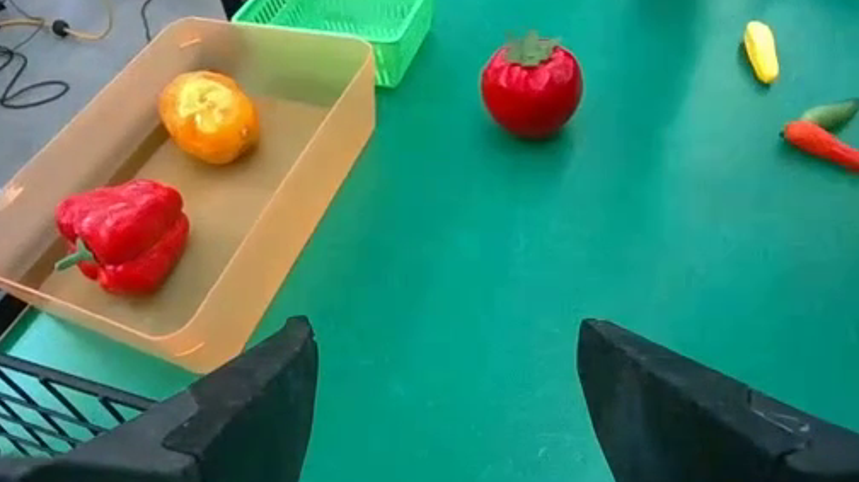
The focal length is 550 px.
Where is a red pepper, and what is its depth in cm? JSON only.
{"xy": [123, 235], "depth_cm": 33.2}
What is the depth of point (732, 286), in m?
0.320
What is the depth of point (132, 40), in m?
2.176
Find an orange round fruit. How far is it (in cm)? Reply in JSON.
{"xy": [210, 114], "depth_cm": 39.5}
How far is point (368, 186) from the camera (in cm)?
40.4
